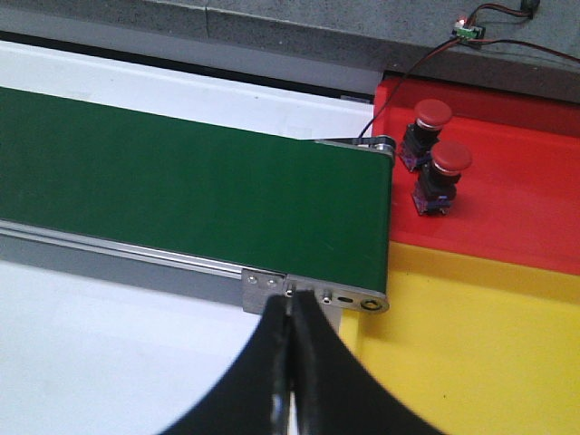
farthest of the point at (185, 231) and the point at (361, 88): The point at (361, 88)
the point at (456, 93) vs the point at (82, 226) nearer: The point at (82, 226)
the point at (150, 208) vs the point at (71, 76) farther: The point at (71, 76)
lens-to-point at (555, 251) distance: 451 millimeters
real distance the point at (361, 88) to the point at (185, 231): 331 millimeters
